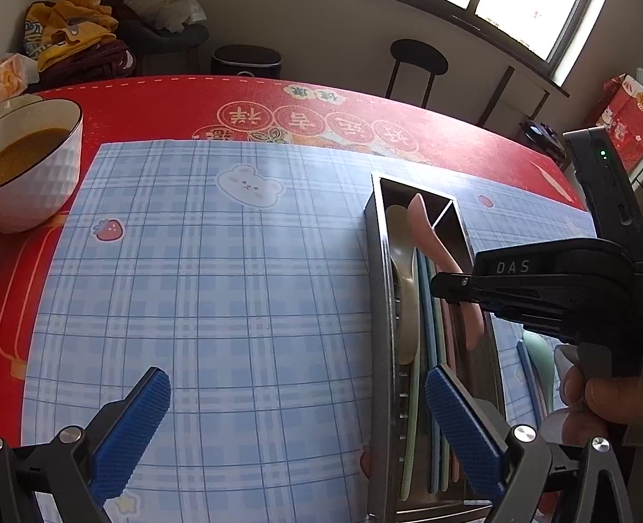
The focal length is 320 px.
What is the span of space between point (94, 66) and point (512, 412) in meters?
0.849

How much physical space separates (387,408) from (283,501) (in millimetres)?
85

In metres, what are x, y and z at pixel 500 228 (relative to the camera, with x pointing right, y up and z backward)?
(0.241, 0.046, -0.377)

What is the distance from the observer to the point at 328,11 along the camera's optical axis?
89.3 cm

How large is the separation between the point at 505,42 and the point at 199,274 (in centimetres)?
178.9

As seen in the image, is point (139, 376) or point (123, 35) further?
point (123, 35)

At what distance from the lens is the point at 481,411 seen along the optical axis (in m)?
0.079

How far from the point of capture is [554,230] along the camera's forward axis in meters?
0.442

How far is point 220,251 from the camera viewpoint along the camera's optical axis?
0.241 metres

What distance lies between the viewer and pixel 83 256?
0.203 metres

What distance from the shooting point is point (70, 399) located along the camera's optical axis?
142 millimetres

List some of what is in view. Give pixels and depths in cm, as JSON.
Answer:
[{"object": "checked mat", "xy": [221, 295], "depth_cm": 22.0}, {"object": "beige spoon", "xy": [404, 285], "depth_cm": 24.5}]

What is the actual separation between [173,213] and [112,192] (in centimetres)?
7.2

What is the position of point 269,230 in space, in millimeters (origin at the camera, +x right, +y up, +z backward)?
(-44, 27, -267)

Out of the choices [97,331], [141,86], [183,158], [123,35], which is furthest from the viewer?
[123,35]

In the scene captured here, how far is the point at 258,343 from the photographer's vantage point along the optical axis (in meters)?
0.207

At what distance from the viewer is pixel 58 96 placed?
1.070 ft

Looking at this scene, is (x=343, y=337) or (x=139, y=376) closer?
(x=139, y=376)
